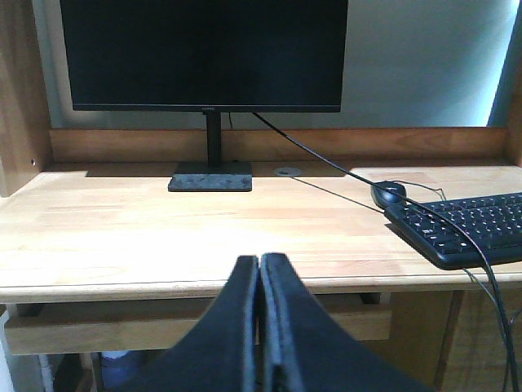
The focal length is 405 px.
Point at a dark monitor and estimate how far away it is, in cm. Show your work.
Position in the image: (204, 53)
Opposite edges: (71, 95), (341, 95)
Apparent size = 341 − 71 = 270 px
True size ≈ 52.9 cm
Depth = focal length × true size ÷ apparent size = 405 × 52.9 ÷ 270 = 79.3 cm
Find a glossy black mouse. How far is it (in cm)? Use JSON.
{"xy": [387, 196], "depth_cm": 75.2}
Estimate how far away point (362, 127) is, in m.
1.030
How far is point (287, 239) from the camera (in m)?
0.641
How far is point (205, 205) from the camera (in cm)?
75.6
